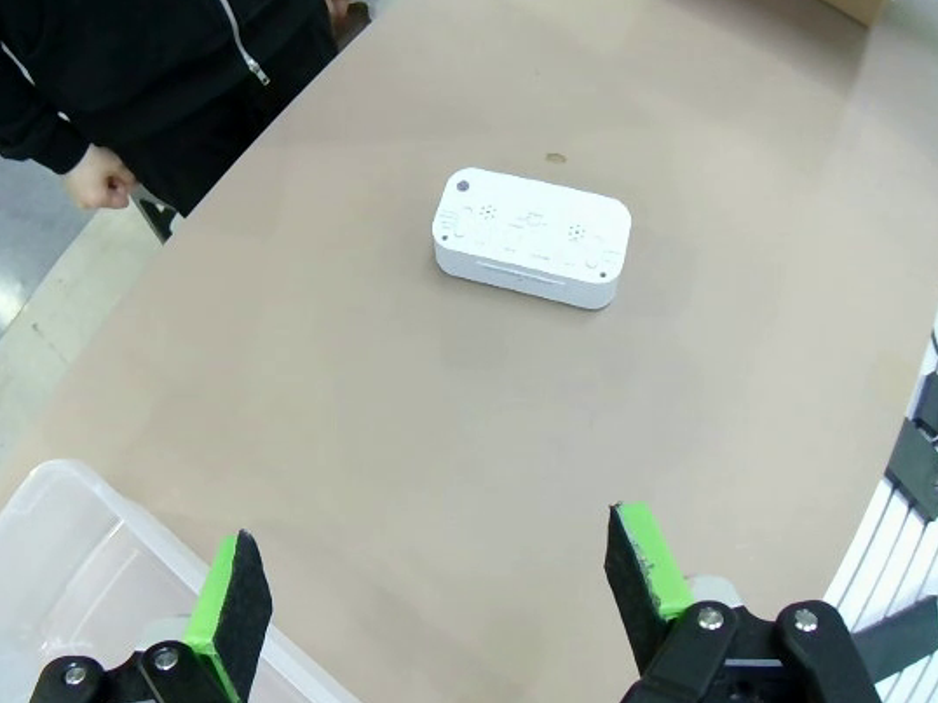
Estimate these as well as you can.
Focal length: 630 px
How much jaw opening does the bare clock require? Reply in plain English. My estimate is 8.2 cm.
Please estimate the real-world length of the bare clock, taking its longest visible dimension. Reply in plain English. Roughly 13.8 cm at its longest.
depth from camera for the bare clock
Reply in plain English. I'd estimate 42.3 cm.
